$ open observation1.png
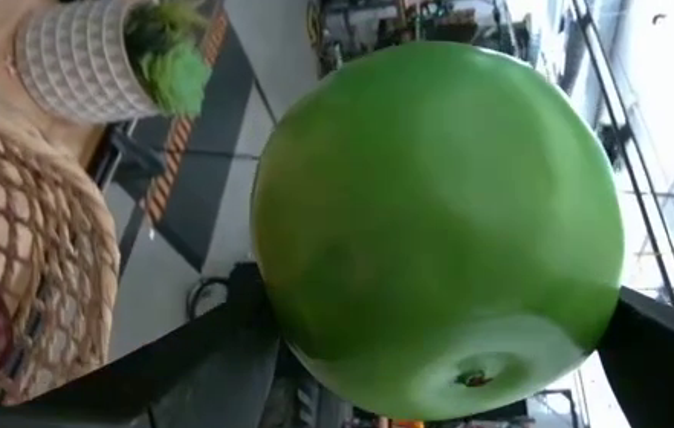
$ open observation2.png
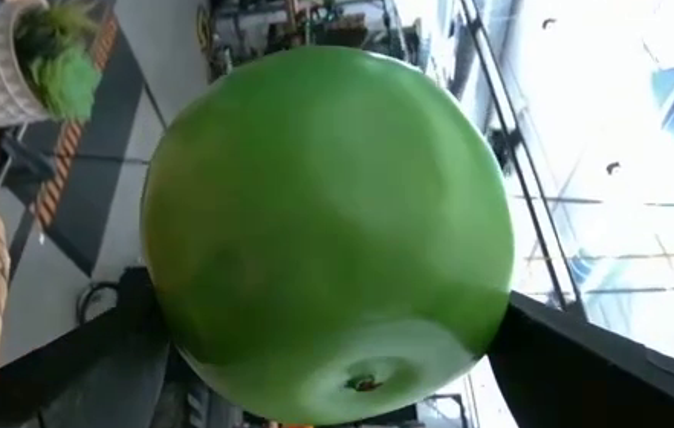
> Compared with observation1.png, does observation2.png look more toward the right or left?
right
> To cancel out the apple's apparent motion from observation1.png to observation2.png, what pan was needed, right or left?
left
